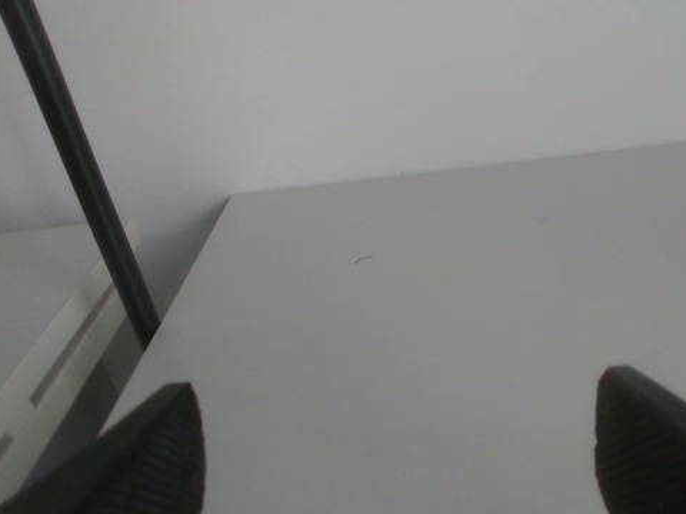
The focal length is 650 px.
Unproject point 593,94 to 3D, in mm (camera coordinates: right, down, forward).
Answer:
(226, -147, 572)

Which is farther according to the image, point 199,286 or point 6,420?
point 199,286

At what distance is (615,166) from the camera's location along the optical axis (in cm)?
56.8

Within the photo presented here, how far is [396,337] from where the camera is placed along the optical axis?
16.06 inches

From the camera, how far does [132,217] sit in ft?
2.29

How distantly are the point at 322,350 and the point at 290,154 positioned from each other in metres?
0.28

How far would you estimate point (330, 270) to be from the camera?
0.50 metres

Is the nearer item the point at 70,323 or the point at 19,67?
the point at 70,323

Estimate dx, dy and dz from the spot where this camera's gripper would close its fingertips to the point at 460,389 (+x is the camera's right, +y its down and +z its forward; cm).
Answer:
(5.3, 4.4, 23.8)

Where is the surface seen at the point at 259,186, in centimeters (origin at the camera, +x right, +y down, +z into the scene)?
(-8.4, -7.2, 66.2)

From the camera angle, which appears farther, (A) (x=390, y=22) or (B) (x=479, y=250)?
(A) (x=390, y=22)

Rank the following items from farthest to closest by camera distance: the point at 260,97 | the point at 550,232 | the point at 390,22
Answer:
the point at 260,97 > the point at 390,22 > the point at 550,232

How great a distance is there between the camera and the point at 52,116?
401mm

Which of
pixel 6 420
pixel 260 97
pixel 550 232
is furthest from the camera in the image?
pixel 260 97

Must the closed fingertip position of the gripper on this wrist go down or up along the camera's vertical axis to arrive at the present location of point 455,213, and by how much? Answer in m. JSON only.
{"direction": "up", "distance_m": 0.066}

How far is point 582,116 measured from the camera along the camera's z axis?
0.58 meters

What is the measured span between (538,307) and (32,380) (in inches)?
13.78

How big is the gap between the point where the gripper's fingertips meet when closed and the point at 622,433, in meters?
0.04

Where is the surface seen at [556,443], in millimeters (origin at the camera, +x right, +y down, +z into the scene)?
(104, 91, 310)

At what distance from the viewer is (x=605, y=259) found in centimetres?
44.3

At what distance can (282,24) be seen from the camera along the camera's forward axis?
573 millimetres

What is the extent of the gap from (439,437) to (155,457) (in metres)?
0.25

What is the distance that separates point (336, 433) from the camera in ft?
1.13

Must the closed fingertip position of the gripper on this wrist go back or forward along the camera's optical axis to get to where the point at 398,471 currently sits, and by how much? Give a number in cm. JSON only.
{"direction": "forward", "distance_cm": 19.5}

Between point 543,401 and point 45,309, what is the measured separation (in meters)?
0.39

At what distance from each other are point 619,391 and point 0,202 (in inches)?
28.51

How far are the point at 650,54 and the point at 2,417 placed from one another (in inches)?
22.50
